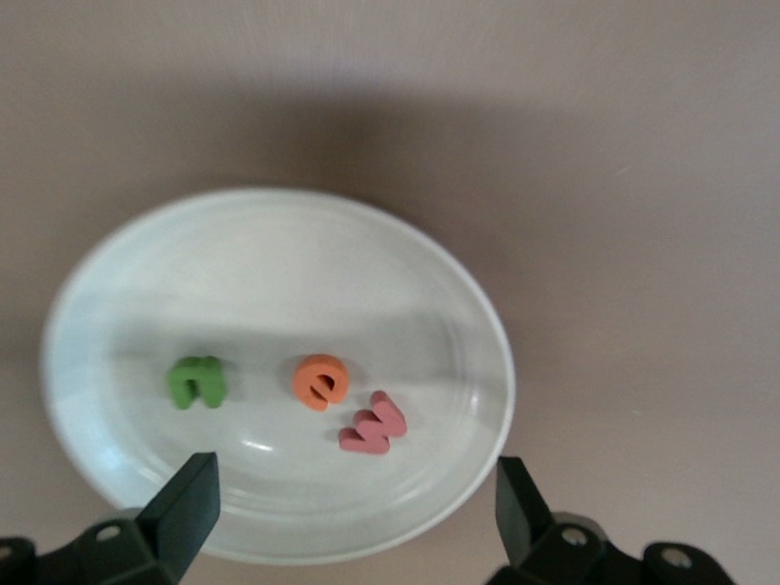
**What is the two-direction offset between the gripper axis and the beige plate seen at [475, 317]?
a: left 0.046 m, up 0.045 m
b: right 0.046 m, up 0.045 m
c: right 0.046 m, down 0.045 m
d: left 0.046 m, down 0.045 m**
b

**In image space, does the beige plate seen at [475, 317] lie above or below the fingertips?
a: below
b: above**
b

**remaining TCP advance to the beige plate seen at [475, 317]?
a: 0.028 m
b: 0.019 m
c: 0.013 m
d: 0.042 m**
d

